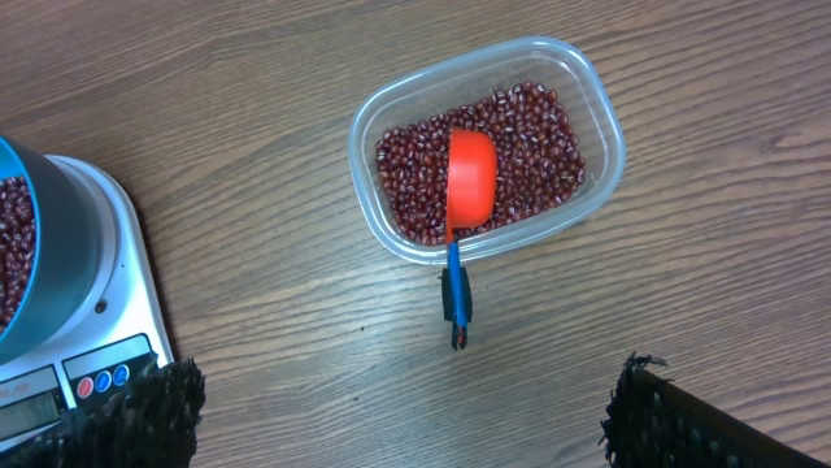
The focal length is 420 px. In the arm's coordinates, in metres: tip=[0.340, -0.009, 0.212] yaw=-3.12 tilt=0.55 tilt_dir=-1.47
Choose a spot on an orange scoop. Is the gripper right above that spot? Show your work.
Orange scoop: pixel (471, 167)
Going straight down, the gripper lands at: (428, 314)
Gap right in the picture ≈ 0.027 m
Gap up in the picture ≈ 0.091 m
Picture right, in the arm's axes = (cos(yaw), sin(yaw)) = (cos(-3.12), sin(-3.12)) = (-1.000, -0.022)
Picture up, in the arm's axes = (-sin(yaw), cos(yaw)) = (0.022, -1.000)
Move = gap right × picture right + gap up × picture up = 0.027 × (-1.000, -0.022) + 0.091 × (0.022, -1.000) = (-0.025, -0.092) m
New position = tip + move = (0.340, -0.009) + (-0.025, -0.092) = (0.315, -0.101) m
Length of the move = √((-0.025)² + (-0.092)²) = 0.095 m
Lined up (within 0.02 m)? 0.095 ≥ 0.02, so no
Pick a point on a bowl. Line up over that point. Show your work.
Bowl: pixel (448, 85)
Going straight down, the gripper lands at: (428, 314)
Gap right in the picture ≈ 0.014 m
Gap up in the picture ≈ 0.150 m
Picture right, in the arm's axes = (cos(yaw), sin(yaw)) = (cos(-3.12), sin(-3.12)) = (-1.000, -0.022)
Picture up, in the arm's axes = (-sin(yaw), cos(yaw)) = (0.022, -1.000)
Move = gap right × picture right + gap up × picture up = 0.014 × (-1.000, -0.022) + 0.150 × (0.022, -1.000) = (-0.011, -0.150) m
New position = tip + move = (0.340, -0.009) + (-0.011, -0.150) = (0.329, -0.159) m
Length of the move = √((-0.011)² + (-0.150)²) = 0.150 m
Lined up already (within 0.02 m)? 0.150 ≥ 0.02, so no
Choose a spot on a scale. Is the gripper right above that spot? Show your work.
Scale: pixel (65, 377)
Going straight down, the gripper lands at: (428, 314)
Gap right in the picture ≈ -0.265 m
Gap up in the picture ≈ -0.047 m
Picture right, in the arm's axes = (cos(yaw), sin(yaw)) = (cos(-3.12), sin(-3.12)) = (-1.000, -0.022)
Picture up, in the arm's axes = (-sin(yaw), cos(yaw)) = (0.022, -1.000)
Move = gap right × picture right + gap up × picture up = -0.265 × (-1.000, -0.022) + (-0.047) × (0.022, -1.000) = (0.264, 0.053) m
New position = tip + move = (0.340, -0.009) + (0.264, 0.053) = (0.604, 0.044) m
Length of the move = √(0.264² + 0.053²) = 0.269 m
Lined up (within 0.02 m)? 0.269 ≥ 0.02, so no
